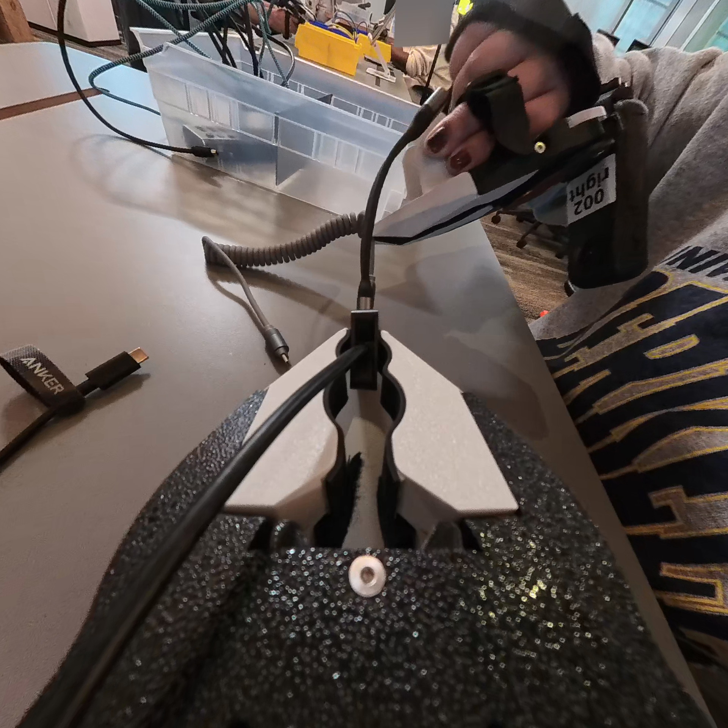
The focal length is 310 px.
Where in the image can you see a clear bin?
(244, 114)

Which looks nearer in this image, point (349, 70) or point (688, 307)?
point (688, 307)

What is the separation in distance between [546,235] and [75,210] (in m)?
3.362

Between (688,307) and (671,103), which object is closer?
(688,307)

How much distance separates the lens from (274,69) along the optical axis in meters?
0.422

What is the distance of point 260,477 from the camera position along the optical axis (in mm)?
69

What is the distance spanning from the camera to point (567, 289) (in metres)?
2.105

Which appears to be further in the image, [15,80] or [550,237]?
[550,237]

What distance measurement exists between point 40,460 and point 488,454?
189 mm

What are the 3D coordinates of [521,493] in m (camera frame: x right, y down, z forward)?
(0.034, 0.028, 0.067)

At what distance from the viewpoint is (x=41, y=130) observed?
323 millimetres

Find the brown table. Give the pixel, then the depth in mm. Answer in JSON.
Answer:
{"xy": [118, 244], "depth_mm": 243}

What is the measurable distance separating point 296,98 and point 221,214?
132mm

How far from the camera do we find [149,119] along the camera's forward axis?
417 millimetres

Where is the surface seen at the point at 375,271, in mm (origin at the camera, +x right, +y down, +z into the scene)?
(12, -96, 317)

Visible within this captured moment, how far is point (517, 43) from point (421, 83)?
121.43 inches

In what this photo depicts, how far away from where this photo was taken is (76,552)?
0.399 ft

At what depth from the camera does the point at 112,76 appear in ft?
1.590

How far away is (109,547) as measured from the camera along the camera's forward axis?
0.125m
